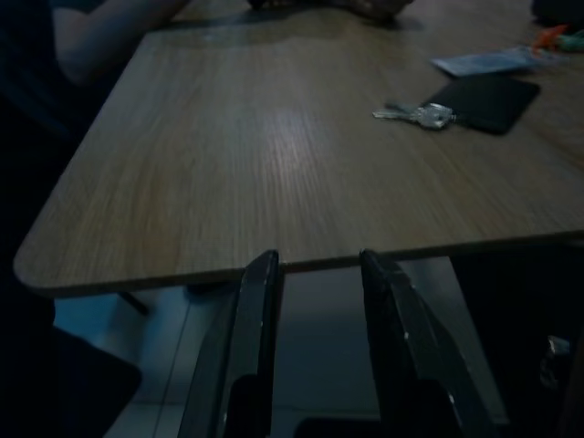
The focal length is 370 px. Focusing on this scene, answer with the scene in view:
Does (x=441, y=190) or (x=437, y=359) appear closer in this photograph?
(x=437, y=359)

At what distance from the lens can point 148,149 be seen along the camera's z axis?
0.268 m

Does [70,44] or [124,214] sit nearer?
[124,214]

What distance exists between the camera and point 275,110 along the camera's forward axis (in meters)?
0.298

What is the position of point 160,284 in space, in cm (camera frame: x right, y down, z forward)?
(-6.6, 3.1, 18.4)

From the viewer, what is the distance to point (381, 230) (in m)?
0.192

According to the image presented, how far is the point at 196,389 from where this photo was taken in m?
0.065

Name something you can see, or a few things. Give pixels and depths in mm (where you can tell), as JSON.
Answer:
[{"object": "wooden table", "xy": [228, 182], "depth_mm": 232}, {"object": "black phone", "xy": [484, 99]}, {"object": "keys", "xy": [419, 114], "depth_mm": 269}]

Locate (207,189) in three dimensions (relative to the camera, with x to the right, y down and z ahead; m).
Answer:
(-0.053, -0.021, 0.229)

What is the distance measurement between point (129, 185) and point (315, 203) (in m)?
0.122

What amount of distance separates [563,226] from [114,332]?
106.6 cm

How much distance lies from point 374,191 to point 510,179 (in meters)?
0.081

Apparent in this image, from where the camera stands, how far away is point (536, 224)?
0.614 feet

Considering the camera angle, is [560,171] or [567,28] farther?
[567,28]

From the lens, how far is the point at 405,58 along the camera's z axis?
361 mm

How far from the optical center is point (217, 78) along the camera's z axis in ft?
1.179

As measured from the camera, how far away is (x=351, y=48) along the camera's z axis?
39.5 cm

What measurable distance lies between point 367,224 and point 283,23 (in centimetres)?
39.6
